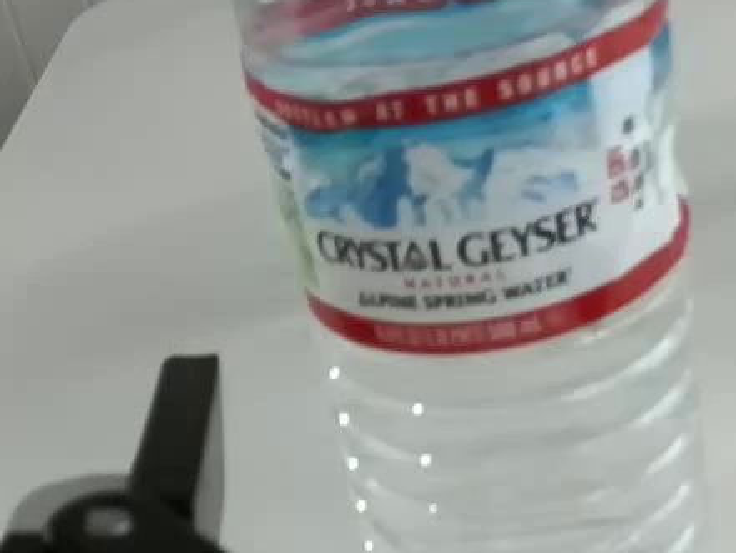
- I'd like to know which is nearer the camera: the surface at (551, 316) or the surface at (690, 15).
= surface at (551, 316)
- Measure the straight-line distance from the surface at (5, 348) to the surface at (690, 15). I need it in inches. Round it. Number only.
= 14
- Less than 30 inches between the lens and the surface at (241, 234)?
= yep
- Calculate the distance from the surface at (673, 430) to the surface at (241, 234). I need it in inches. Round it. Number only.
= 11
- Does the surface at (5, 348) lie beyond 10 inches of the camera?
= yep
